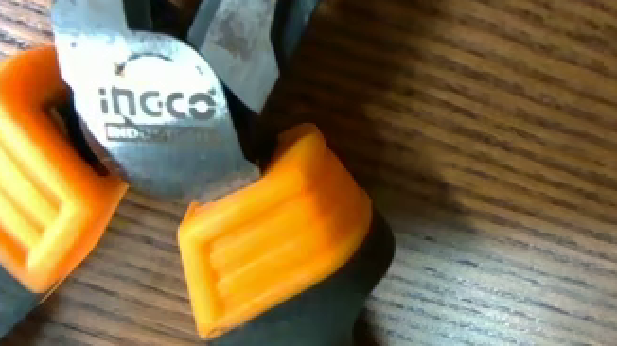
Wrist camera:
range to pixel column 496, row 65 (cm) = 6.7
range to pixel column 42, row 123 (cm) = 6.1
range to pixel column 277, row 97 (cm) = 7.3
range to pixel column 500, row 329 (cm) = 8.2
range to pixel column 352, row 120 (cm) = 7.2
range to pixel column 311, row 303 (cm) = 6.1
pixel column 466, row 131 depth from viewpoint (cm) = 7.1
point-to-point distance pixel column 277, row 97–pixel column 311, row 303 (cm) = 2.5
